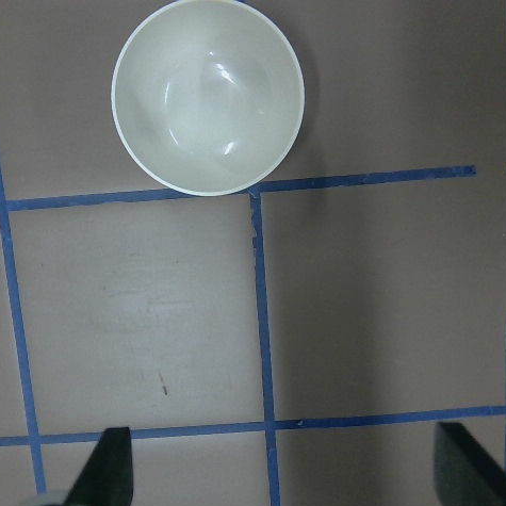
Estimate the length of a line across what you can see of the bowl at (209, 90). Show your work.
Actual span: about 15.1 cm
Edge pixels: (111, 98), (304, 98)
Span in the image = 304 - 111 = 193 px
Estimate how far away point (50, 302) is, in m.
0.483
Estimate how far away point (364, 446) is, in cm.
50.1
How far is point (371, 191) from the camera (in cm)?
46.2
